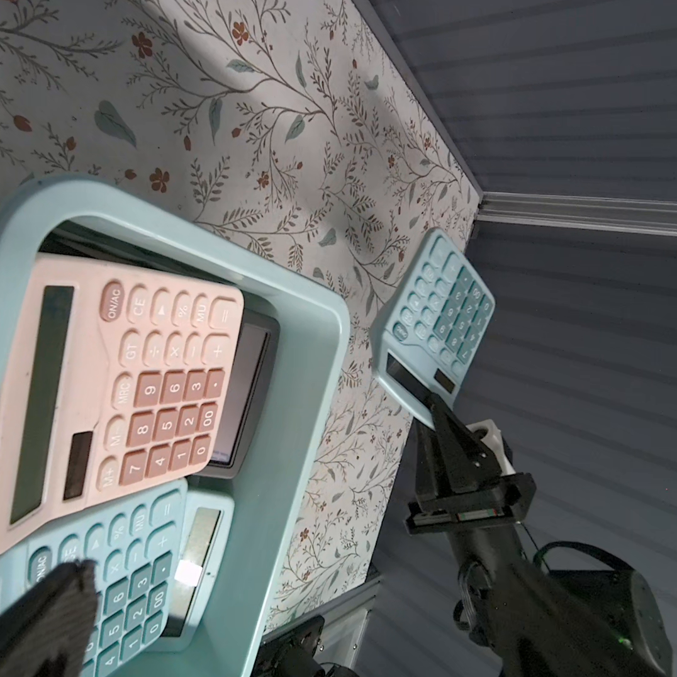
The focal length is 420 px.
### Estimate how far the pink calculator at (106, 419) sits to the left or right of the gripper tips.
Options: right: 90 millimetres | left: 90 millimetres
left: 90 millimetres

### Tell me the distance from the viewpoint to the pink calculator at (106, 419).
Options: 404 millimetres | 210 millimetres | 776 millimetres | 1490 millimetres
210 millimetres

